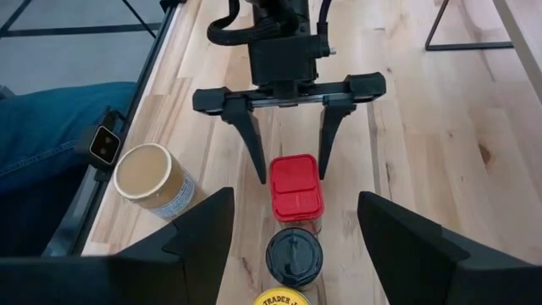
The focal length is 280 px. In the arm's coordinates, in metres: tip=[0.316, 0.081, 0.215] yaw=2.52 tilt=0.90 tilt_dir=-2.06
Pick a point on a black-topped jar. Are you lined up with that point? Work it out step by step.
Black-topped jar: at (294, 255)
Going straight down, the gripper lands at: (310, 256)
Offset right in the image ≈ -0.013 m
Offset up in the image ≈ 0.001 m
Image right, in the arm's axes = (cos(yaw), sin(yaw)) = (cos(2.52), sin(2.52)) = (-0.813, 0.582)
Image up, in the arm's axes = (-sin(yaw), cos(yaw)) = (-0.582, -0.813)
Move = offset right × image right + offset up × image up = -0.013 × (-0.813, 0.582) + 0.001 × (-0.582, -0.813) = (0.010, -0.008) m
Goal = tip + move = (0.316, 0.081) + (0.010, -0.008) = (0.326, 0.073) m
Length of the move = √(0.010² + (-0.008)²) = 0.013 m
Lined up (within 0.02 m)? 0.013 < 0.02, so yes
